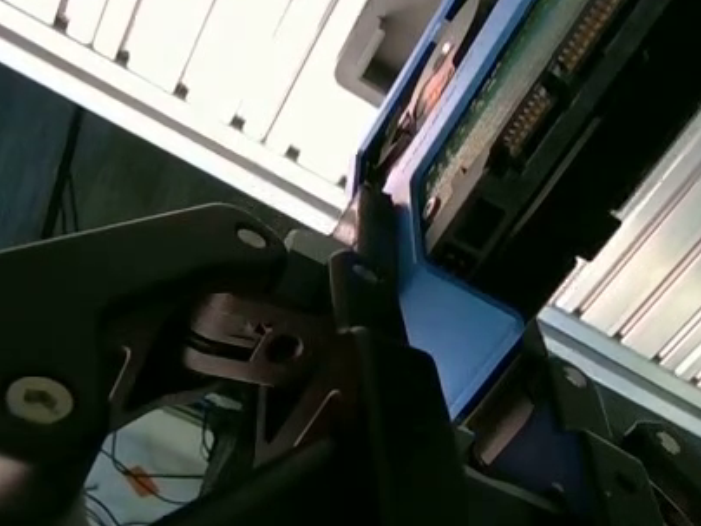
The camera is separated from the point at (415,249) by 13.3 centimetres.
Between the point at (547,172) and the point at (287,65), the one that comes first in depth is the point at (547,172).
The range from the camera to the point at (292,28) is 43.0 centimetres.
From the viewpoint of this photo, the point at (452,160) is 14.6 centimetres away.
